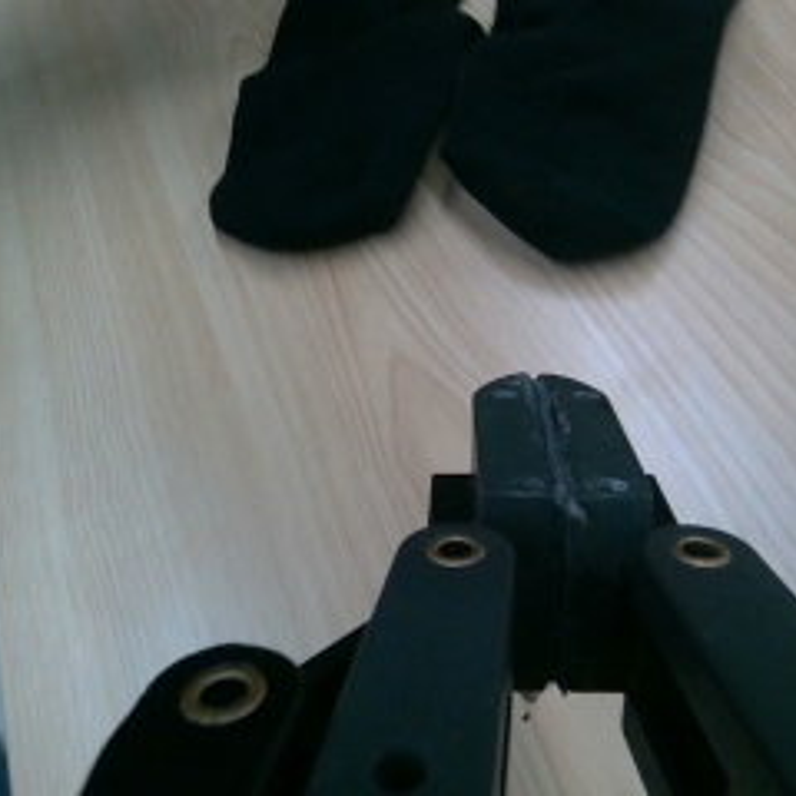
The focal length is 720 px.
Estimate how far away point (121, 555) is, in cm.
19.3
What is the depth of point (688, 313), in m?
0.20
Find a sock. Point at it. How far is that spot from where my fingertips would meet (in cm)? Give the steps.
Where the fingertips would meet: at (533, 439), depth ≈ 11.2 cm
Sock: at (572, 140), depth ≈ 22.5 cm
Ahead = object depth - fingertip depth = 22.5 - 11.2 = 11.3 cm
Right of the fingertips ≈ 2.1 cm
Down from the fingertips ≈ -8.7 cm
Straight-line distance = √(ahead² + right² + down²) = √(11.3² + 2.1² + (-8.7)²) = 14.4 cm
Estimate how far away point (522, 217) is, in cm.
21.5
